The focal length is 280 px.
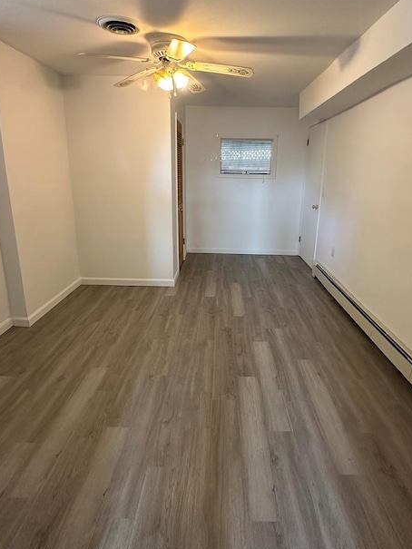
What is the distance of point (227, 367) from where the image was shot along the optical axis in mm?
2211

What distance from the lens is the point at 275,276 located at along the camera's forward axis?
395cm

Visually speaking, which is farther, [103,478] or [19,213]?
[19,213]

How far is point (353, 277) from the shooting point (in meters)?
2.80

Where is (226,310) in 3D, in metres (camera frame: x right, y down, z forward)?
(0.23, 0.35, 3.04)

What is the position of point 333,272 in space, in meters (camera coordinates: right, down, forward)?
(1.52, -0.05, 3.30)

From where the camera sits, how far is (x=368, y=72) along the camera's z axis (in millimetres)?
1735

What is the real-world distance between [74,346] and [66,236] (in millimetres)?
1387

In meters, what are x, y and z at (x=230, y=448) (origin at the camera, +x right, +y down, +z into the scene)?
(0.14, 0.90, 1.62)

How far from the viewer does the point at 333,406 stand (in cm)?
187

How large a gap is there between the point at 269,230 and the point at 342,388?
3110 mm

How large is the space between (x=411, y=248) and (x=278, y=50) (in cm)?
181

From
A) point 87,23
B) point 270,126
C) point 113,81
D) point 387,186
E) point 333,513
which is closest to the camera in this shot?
point 333,513

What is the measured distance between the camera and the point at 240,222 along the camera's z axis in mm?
4672

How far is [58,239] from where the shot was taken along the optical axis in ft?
10.2

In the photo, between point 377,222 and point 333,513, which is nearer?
point 333,513

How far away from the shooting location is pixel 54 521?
134 centimetres

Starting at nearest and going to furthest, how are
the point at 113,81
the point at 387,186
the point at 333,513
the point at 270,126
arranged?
the point at 333,513
the point at 387,186
the point at 113,81
the point at 270,126

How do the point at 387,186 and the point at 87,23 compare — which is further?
the point at 387,186

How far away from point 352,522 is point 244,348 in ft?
4.11

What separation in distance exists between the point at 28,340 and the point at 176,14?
271 centimetres

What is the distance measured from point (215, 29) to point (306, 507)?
8.99 feet

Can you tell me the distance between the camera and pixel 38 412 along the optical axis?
187 cm
